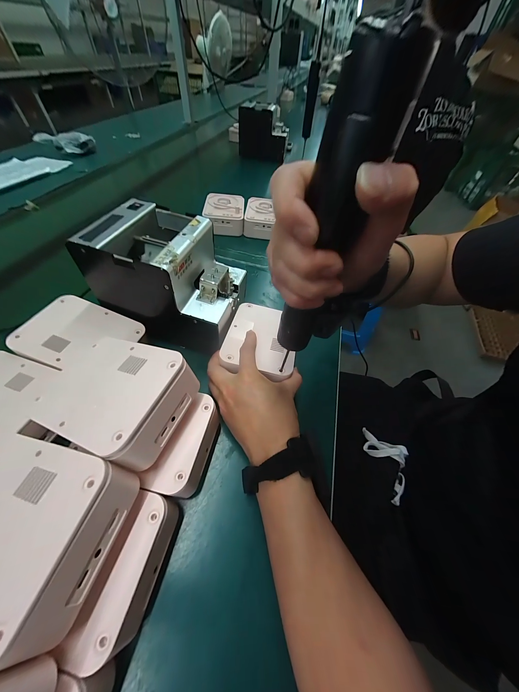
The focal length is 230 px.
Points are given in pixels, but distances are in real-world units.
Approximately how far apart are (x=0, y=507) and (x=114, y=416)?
8.3 cm

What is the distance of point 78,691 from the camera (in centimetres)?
14.0

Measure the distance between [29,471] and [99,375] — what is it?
3.26 inches

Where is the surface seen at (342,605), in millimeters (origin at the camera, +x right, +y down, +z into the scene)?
(59, 185, 164)

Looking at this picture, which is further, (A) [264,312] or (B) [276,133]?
(B) [276,133]

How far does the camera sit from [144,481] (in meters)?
0.207

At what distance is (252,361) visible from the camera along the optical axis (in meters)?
0.265

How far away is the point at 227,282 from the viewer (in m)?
0.336

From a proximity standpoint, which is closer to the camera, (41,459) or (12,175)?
(41,459)

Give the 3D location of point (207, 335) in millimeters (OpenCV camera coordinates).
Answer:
(-84, -18, 370)

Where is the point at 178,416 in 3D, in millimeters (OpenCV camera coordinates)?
(-76, 66, 215)

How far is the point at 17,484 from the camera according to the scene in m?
0.161

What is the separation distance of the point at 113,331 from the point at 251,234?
0.403m

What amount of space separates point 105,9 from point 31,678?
8.065 ft

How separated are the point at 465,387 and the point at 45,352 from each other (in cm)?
176.2

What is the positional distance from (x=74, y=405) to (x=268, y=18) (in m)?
1.813

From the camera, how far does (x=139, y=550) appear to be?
17.8 cm

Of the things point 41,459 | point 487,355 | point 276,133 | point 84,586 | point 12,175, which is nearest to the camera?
point 84,586

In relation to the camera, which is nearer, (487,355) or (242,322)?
(242,322)

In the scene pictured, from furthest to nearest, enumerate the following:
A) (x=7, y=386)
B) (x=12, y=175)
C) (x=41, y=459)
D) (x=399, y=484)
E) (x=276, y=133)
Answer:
(x=276, y=133) → (x=12, y=175) → (x=399, y=484) → (x=7, y=386) → (x=41, y=459)

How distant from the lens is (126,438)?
167mm

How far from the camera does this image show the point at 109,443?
166mm

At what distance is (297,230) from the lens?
0.443 ft
